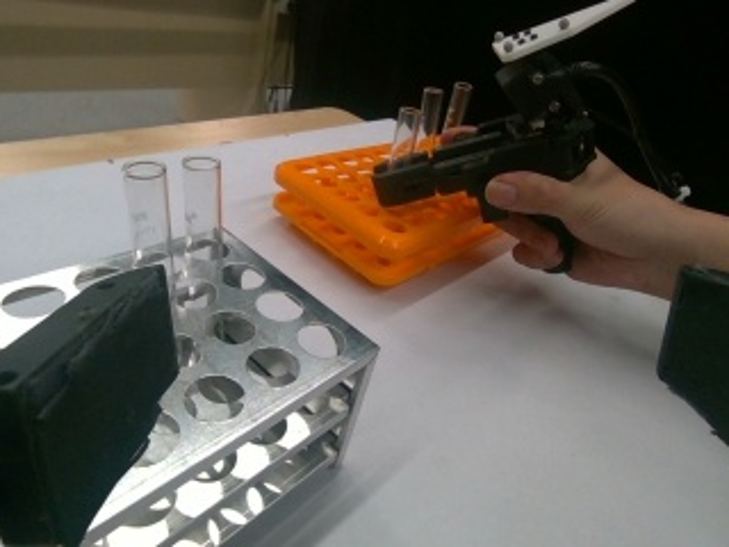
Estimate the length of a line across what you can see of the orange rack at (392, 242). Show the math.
Actual size ~ 13.6 cm
Opposite edges: (303, 157), (448, 259)
Apparent size = sqrt((448 - 303)**2 + (259 - 157)**2) = 177 px
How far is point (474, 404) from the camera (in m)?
0.280
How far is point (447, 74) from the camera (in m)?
1.281
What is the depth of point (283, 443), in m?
0.181
